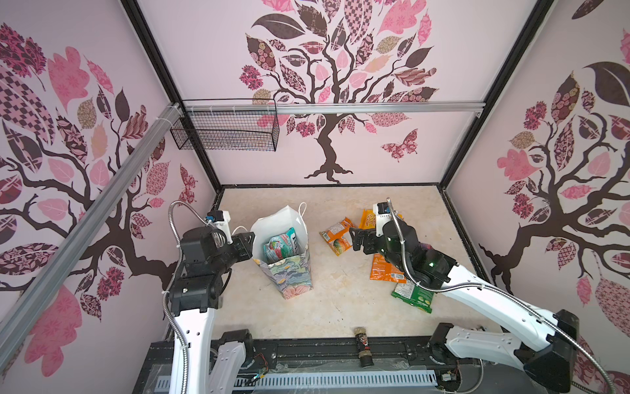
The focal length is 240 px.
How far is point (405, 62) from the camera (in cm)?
83.8
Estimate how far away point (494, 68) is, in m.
0.870
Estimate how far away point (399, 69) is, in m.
0.856
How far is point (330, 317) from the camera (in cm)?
83.1
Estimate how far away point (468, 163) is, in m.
1.112
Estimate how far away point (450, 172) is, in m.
1.191
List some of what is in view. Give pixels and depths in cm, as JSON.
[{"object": "teal snack bag", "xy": [285, 246], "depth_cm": 88.9}, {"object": "small brown black bottle", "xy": [360, 333], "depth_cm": 76.7}, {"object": "black wire basket", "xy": [209, 123], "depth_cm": 95.6}]
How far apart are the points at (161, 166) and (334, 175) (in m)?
0.747
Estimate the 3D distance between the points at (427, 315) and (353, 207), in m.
0.534
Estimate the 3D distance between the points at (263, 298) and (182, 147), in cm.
63.6
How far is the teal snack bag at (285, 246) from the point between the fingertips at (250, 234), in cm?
20.9
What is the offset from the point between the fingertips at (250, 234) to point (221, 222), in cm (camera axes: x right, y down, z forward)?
-4.3, -4.2, -10.1
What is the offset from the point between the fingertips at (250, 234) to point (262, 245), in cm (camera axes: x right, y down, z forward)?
0.6, 5.2, 12.5
